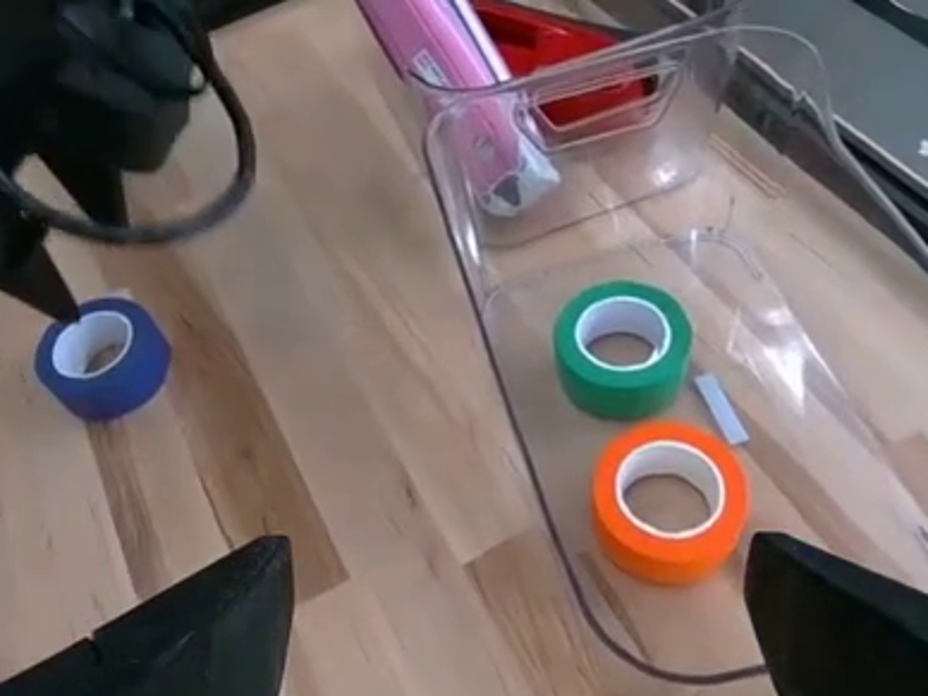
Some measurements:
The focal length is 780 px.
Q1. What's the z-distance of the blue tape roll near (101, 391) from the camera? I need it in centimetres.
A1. 37.8 cm

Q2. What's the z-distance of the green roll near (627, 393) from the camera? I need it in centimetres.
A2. 34.0 cm

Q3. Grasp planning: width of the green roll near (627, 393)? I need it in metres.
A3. 0.060 m

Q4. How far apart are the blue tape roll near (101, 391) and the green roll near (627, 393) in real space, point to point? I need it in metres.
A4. 0.252 m

